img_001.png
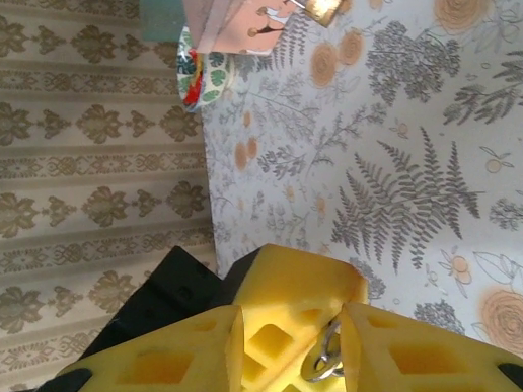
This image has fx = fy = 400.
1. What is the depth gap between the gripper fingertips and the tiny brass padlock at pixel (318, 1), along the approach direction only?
29.0 cm
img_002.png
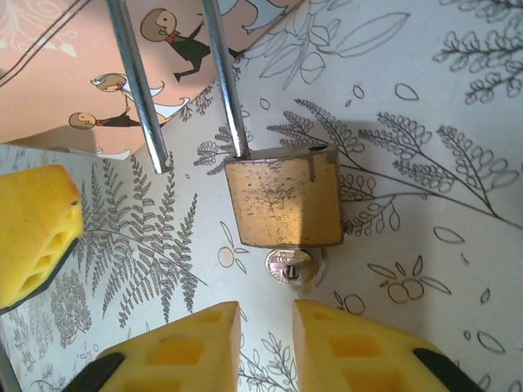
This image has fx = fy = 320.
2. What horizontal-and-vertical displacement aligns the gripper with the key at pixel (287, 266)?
right by 0.6 cm, then up by 1.4 cm
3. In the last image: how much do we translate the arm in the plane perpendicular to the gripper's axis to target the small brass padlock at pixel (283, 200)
right by 0.4 cm, then up by 3.6 cm
